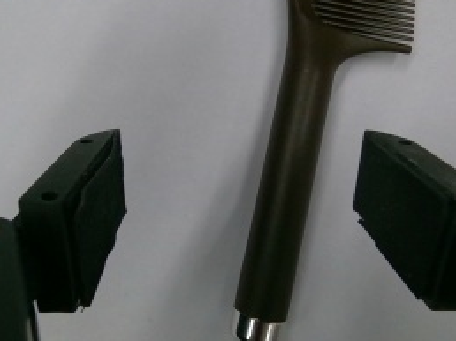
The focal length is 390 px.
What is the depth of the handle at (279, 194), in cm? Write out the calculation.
Real size ~ 1.7 cm
Edge pixels: (261, 190), (308, 200)
Apparent size = sqrt((308 - 261)**2 + (200 - 190)**2) = 48 px
Depth = focal length * real size / apparent size = 390 * 1.7 / 48 = 13.8 cm
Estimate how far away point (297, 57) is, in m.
0.139
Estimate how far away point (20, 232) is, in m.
0.071
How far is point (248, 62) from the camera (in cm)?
15.4
